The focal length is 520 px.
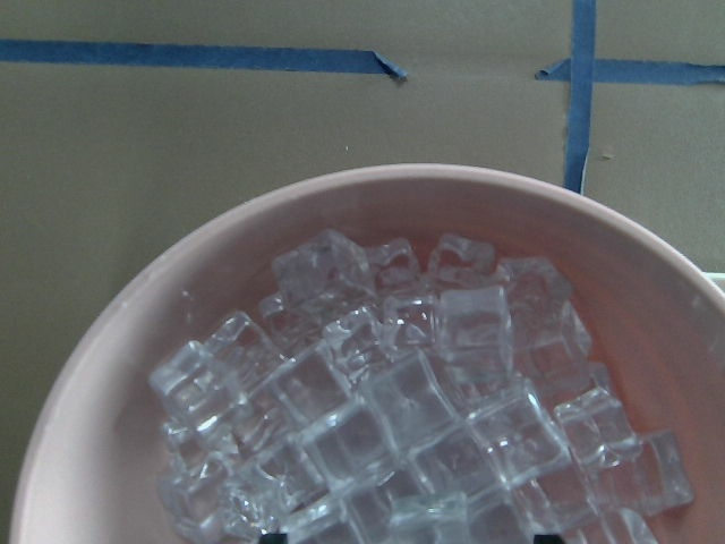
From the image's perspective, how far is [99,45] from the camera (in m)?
0.23

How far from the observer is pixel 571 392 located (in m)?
0.17

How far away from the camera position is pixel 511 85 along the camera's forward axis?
0.751 ft

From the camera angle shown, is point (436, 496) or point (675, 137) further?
point (675, 137)

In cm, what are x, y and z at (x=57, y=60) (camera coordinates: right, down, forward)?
(-13.7, -9.4, 23.4)

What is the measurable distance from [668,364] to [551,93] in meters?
0.13

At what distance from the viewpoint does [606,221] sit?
127 mm

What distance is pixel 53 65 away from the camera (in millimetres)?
234

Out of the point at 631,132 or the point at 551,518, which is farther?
the point at 631,132

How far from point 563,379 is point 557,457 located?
0.080 ft

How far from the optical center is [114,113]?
0.23m

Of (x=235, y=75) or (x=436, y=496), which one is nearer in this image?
(x=436, y=496)

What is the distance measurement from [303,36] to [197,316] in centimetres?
13.8

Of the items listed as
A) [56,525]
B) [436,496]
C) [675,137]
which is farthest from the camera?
[675,137]

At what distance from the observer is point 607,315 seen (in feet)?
0.54

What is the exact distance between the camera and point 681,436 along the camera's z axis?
0.535 ft

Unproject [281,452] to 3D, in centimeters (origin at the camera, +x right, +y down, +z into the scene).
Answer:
(-2.7, 5.9, 16.9)

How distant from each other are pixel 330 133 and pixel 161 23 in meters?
0.09

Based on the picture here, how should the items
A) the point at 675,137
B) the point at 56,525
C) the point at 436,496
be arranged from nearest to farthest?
the point at 56,525 < the point at 436,496 < the point at 675,137

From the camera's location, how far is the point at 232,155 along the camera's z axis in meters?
0.23

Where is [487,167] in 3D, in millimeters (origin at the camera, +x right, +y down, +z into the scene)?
(54, -45, 229)

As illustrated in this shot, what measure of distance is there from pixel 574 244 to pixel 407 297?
54 millimetres

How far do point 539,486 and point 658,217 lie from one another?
13.4cm
